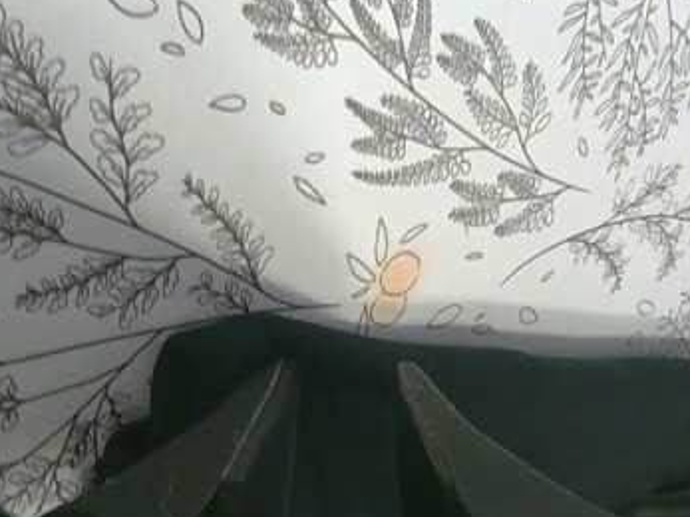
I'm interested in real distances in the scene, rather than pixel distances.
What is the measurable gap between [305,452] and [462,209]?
6.1cm

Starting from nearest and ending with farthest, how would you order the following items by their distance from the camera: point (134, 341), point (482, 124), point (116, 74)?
point (116, 74) < point (134, 341) < point (482, 124)

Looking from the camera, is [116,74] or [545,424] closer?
[116,74]

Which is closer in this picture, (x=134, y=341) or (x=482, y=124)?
(x=134, y=341)

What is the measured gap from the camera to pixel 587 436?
21.9cm

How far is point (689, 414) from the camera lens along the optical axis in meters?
0.245

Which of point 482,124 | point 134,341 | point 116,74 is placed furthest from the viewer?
point 482,124

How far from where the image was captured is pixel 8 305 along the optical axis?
116mm

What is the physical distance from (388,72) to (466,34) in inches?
0.71

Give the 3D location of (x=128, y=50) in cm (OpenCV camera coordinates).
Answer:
(-3.0, -2.9, 10.9)

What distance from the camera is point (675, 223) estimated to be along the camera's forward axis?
22.0 cm

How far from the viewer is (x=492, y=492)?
0.272 feet

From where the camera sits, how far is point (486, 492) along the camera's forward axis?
0.083 metres

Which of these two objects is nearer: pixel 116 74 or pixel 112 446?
pixel 116 74

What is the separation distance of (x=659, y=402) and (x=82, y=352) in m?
0.179

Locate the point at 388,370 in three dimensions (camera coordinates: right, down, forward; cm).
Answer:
(0.9, 2.4, 16.7)

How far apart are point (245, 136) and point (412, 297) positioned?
0.058m

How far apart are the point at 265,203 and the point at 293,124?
14mm

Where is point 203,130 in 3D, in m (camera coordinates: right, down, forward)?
(-0.022, -0.020, 0.122)

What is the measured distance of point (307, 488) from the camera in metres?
0.167

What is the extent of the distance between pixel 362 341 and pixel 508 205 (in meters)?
0.044

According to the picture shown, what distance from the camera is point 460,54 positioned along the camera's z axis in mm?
145

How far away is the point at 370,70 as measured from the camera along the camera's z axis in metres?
0.135
